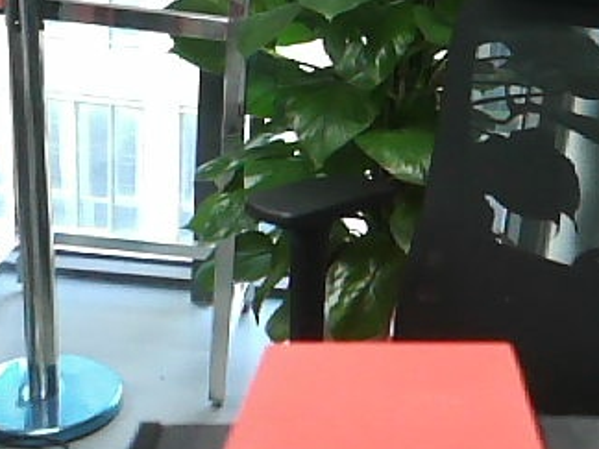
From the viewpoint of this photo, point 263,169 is 1627 mm away.
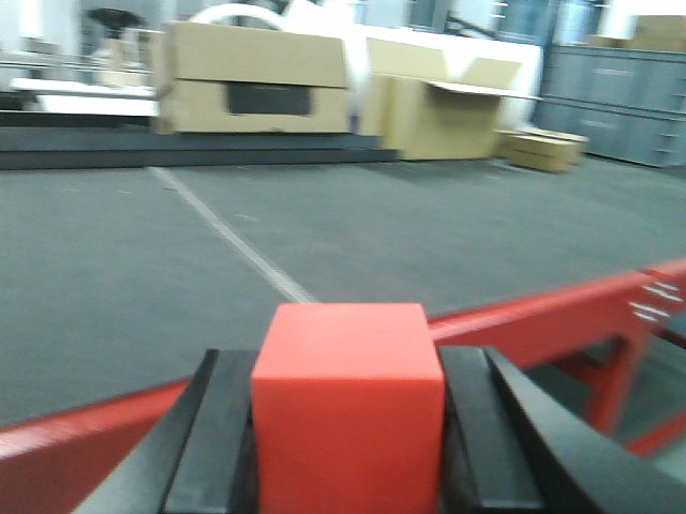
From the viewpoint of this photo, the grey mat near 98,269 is 755 mm away.
